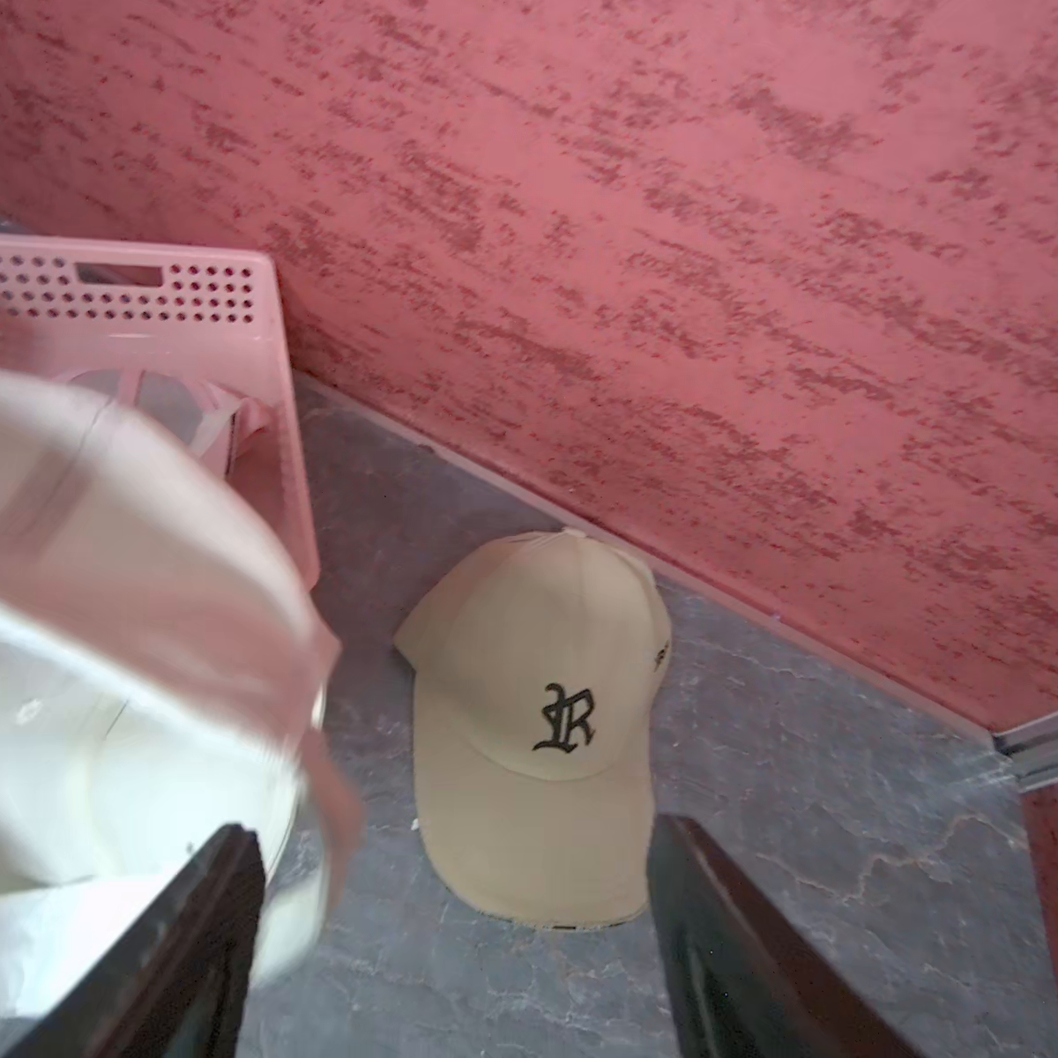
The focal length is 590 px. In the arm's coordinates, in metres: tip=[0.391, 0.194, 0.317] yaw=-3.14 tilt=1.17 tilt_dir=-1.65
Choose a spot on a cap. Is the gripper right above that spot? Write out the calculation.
Cap: at (532, 644)
Spot straight below the gripper: (339, 994)
Gap right in the picture ≈ 0.095 m
Gap up in the picture ≈ 0.164 m
Picture right, in the arm's axes = (cos(yaw), sin(yaw)) = (cos(-3.14), sin(-3.14)) = (-1.000, -0.002)
Picture up, in the arm's axes = (-sin(yaw), cos(yaw)) = (0.002, -1.000)
Move = gap right * picture right + gap up * picture up = 0.095 * (-1.000, -0.002) + 0.164 * (0.002, -1.000) = (-0.095, -0.164) m
New position = tip + move = (0.391, 0.194) + (-0.095, -0.164) = (0.296, 0.030) m
Distance to move = sqrt((-0.095)^2 + (-0.164)^2) = 0.190 m
Lined up (within 0.02 m)? 0.190 >= 0.02, so no
